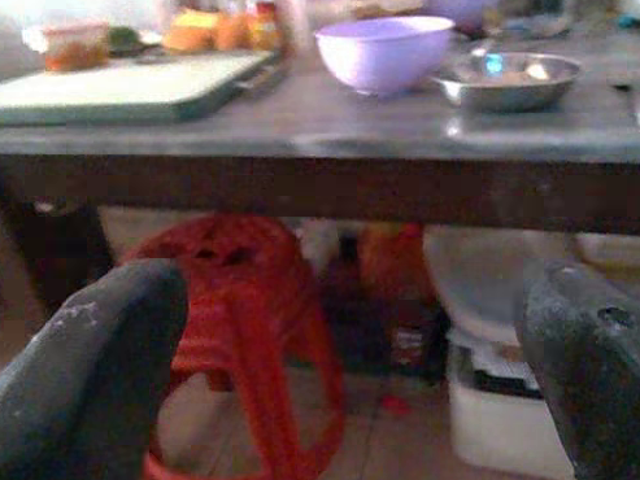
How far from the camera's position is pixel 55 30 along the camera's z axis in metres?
0.77

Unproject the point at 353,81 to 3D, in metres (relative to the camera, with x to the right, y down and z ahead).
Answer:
(0.035, -0.164, 0.551)

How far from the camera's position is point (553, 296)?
8.9 cm

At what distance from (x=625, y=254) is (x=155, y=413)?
3.361 feet

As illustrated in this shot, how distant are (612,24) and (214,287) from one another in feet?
2.31

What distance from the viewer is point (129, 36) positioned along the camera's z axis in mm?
889

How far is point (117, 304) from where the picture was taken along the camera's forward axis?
0.243 ft

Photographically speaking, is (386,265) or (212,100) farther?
(386,265)

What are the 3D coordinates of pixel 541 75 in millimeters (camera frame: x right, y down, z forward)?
(227, -168, 545)

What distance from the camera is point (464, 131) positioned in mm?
465

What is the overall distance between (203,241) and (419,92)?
403 millimetres

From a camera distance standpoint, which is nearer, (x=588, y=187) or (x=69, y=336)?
(x=69, y=336)

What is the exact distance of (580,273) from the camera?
91 mm

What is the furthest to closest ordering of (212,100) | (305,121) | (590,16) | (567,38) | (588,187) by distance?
(590,16), (567,38), (212,100), (305,121), (588,187)

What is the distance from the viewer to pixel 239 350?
73.2 centimetres

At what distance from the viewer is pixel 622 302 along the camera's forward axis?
78 mm

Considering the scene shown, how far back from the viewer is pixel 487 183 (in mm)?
449

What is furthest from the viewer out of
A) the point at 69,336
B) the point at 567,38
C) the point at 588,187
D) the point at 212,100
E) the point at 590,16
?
the point at 590,16

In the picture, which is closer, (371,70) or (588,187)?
(588,187)

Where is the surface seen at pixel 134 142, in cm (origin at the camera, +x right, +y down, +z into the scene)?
(-18.7, -9.9, 53.3)

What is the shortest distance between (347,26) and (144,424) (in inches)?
24.97

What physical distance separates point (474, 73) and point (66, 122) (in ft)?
1.50
